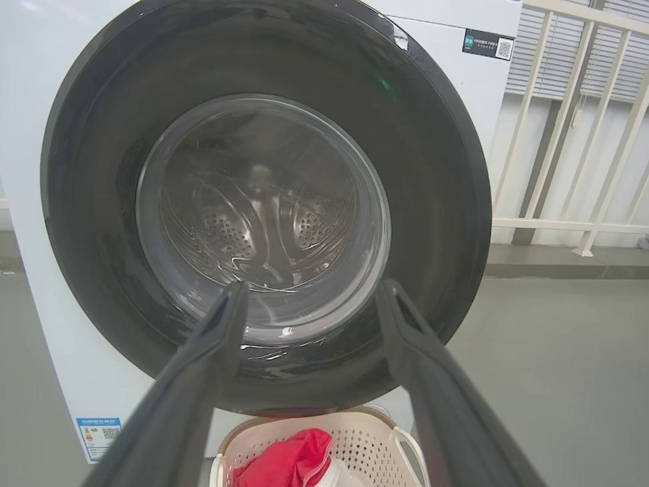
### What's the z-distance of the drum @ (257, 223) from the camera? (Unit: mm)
Approximately 457 millimeters.

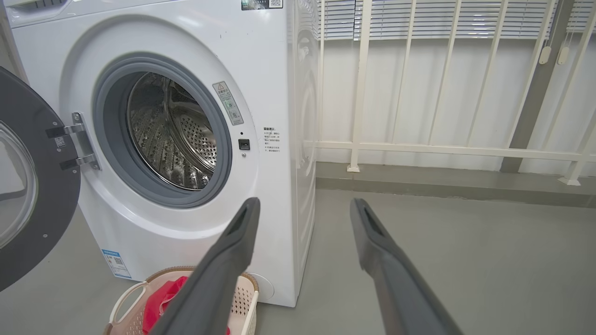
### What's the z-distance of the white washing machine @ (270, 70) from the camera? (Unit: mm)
Approximately 378 millimeters.

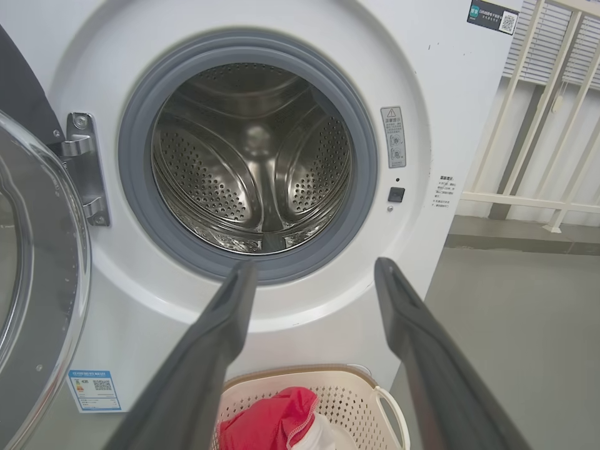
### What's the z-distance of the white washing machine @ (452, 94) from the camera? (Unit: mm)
Approximately 365 millimeters.

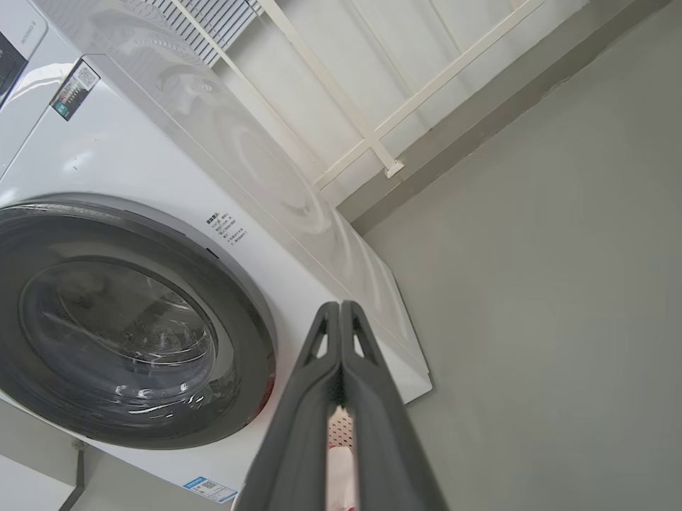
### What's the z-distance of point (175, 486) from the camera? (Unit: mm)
Approximately 990 millimeters.

